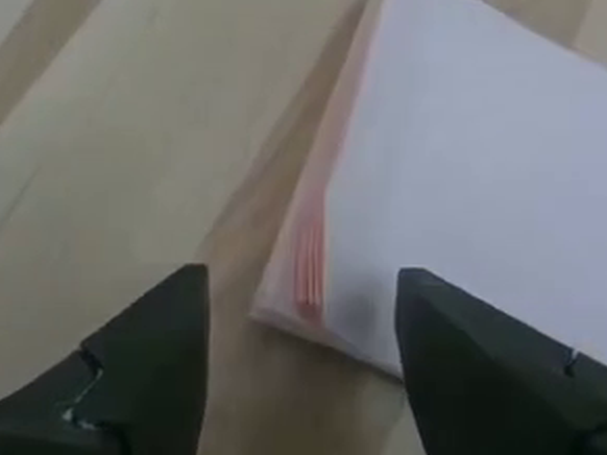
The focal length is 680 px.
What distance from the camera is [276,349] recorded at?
0.399 feet

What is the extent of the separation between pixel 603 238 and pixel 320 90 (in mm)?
65

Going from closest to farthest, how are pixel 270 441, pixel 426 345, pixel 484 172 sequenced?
1. pixel 426 345
2. pixel 270 441
3. pixel 484 172

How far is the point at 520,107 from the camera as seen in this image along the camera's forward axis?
0.472 ft

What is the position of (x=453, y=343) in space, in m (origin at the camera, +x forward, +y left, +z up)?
(0.086, -0.018, -0.014)

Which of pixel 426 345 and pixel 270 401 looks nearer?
pixel 426 345

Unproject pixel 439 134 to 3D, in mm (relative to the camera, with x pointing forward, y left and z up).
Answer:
(136, -27, 19)

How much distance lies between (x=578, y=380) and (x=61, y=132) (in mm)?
93

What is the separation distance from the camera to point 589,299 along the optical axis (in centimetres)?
13.8

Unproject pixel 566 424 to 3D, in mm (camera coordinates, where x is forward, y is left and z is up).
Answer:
(64, -23, -18)

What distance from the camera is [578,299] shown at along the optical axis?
138mm

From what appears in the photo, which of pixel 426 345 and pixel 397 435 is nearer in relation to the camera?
pixel 426 345

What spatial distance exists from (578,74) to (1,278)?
0.13m

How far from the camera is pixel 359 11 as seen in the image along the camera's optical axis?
0.467ft

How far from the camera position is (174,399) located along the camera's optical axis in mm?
77

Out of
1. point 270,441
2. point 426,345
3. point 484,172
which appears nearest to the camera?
point 426,345

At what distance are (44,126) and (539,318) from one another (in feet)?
0.33

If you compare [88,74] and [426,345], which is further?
[88,74]

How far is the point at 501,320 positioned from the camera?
0.09 metres

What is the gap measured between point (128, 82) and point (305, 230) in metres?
0.04

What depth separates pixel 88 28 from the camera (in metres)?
0.13

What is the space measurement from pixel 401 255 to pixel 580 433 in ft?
0.22

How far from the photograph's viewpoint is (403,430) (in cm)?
12.4
